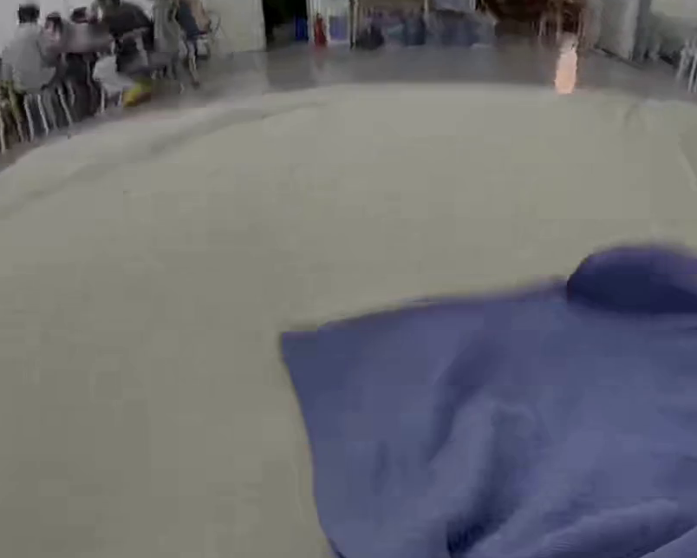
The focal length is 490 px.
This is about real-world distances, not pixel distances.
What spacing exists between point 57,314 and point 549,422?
46.2cm

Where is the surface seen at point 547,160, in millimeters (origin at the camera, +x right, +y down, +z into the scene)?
(278, -180, 670)

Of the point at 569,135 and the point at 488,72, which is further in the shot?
the point at 488,72

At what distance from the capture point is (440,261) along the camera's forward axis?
448 millimetres

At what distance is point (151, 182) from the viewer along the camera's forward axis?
2.408ft

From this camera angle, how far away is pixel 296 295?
0.42m

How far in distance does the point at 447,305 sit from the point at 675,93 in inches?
201.66

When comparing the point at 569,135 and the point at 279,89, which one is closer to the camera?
the point at 569,135

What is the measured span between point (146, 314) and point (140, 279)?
7.1 centimetres

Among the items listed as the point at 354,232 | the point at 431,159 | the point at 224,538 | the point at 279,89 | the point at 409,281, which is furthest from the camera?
the point at 279,89

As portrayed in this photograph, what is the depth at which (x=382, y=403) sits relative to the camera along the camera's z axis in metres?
0.29

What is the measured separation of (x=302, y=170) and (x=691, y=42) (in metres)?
6.31

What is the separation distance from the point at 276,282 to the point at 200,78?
5.36 metres

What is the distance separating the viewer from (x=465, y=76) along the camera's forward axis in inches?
159.29

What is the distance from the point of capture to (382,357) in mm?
331

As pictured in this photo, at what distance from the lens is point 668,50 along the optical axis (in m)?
5.47

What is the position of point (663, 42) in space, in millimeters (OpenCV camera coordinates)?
(4007, -3467, 5398)

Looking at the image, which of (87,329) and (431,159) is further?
(431,159)

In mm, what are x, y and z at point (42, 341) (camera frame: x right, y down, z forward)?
(-296, 44, 421)

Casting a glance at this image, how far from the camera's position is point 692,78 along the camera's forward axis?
4645 millimetres

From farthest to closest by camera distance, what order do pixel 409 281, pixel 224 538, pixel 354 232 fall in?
pixel 354 232 → pixel 409 281 → pixel 224 538

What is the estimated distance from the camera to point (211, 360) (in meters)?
0.36

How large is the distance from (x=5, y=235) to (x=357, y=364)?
0.66 metres
